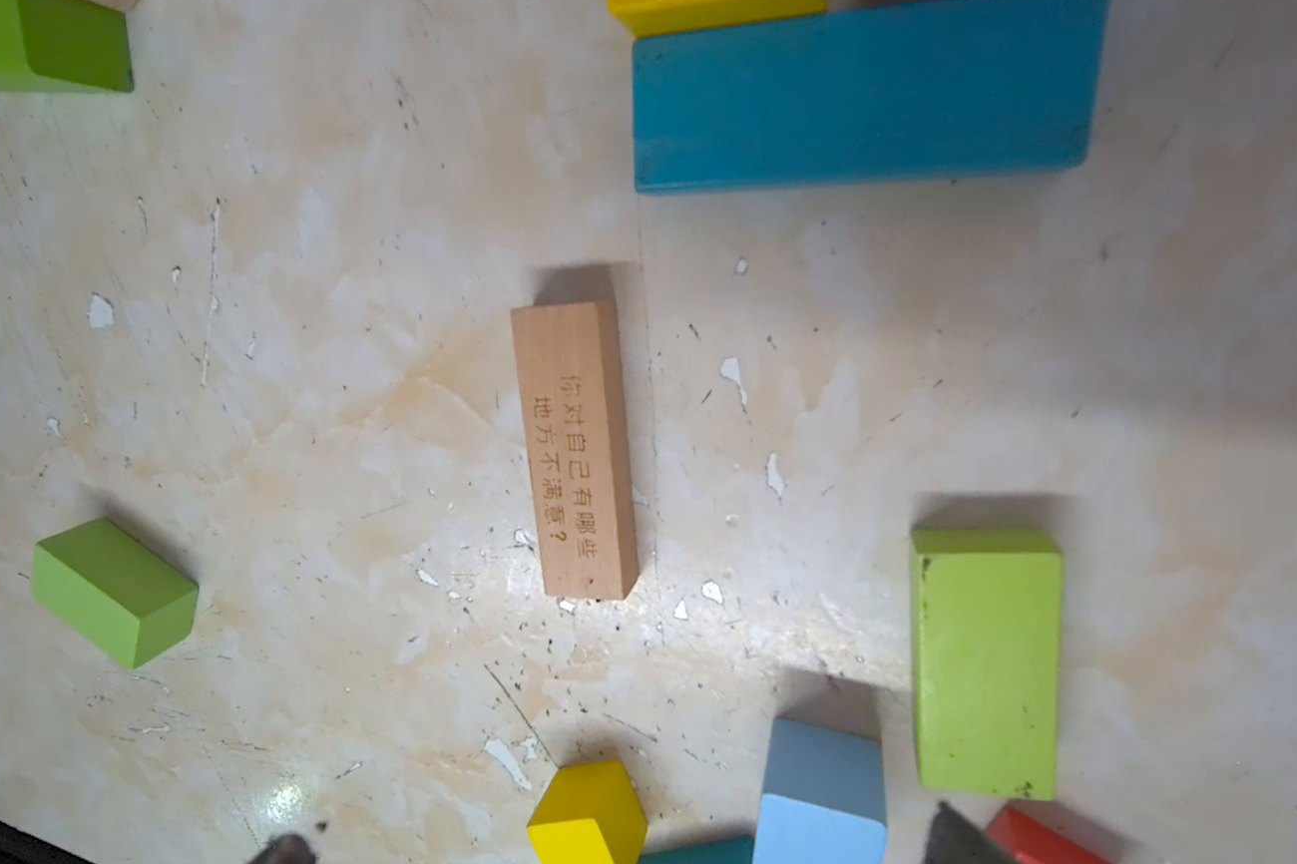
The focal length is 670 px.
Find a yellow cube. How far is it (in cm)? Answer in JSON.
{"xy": [589, 819], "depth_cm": 19.5}
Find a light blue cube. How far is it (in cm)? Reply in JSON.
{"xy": [821, 807], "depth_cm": 16.5}
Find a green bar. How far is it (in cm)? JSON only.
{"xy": [988, 578], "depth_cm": 15.3}
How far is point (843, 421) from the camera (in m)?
0.17
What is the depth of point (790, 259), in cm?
16.3
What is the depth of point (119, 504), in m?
0.26
